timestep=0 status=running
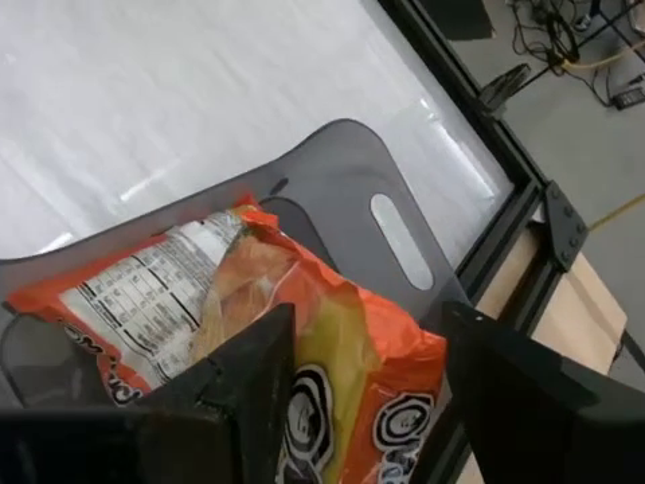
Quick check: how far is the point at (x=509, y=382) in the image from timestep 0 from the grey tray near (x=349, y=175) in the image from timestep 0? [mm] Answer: 245 mm
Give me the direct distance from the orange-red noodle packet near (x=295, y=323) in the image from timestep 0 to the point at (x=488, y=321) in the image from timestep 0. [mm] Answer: 41 mm
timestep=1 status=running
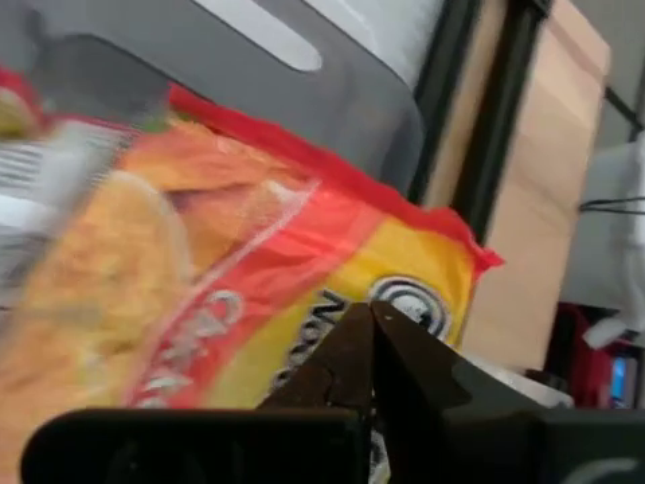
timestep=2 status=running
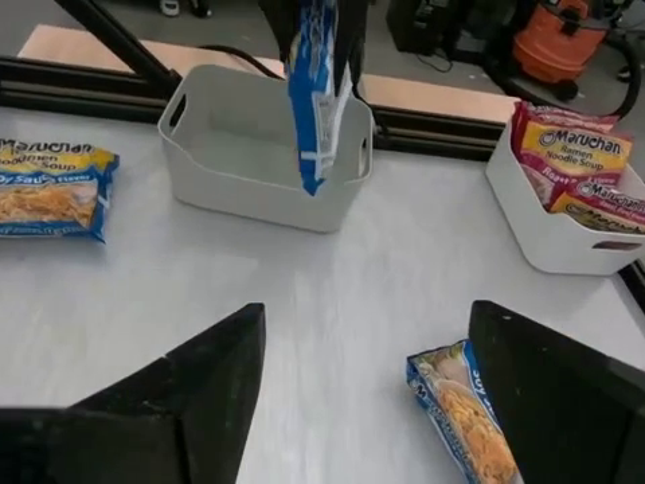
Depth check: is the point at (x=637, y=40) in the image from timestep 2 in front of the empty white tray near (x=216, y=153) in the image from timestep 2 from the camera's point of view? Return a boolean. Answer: false
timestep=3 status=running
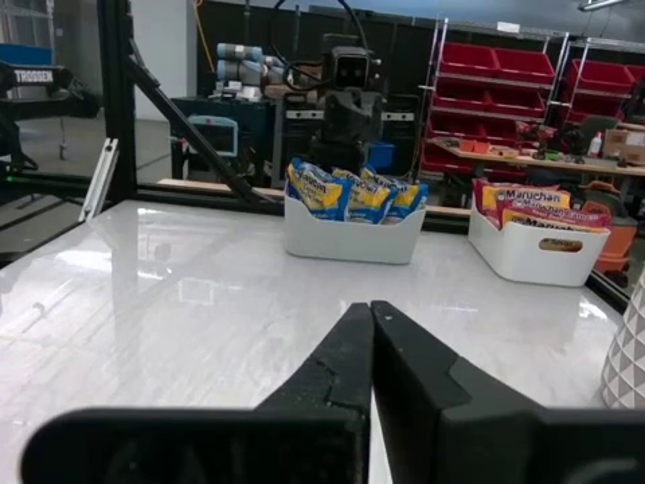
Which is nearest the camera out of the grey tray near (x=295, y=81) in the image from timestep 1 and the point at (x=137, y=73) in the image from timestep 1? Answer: the point at (x=137, y=73) in the image from timestep 1
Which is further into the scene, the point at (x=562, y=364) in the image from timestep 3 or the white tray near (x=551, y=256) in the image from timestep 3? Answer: the white tray near (x=551, y=256) in the image from timestep 3
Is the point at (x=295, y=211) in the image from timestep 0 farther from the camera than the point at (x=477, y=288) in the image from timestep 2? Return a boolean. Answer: false
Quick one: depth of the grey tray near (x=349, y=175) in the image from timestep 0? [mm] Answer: 306 mm
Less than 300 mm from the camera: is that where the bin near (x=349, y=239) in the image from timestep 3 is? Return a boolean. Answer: false
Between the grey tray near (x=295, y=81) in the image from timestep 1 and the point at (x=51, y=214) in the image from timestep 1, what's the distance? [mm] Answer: 131 mm
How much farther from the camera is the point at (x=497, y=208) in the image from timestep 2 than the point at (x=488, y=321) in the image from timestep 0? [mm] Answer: 442 mm
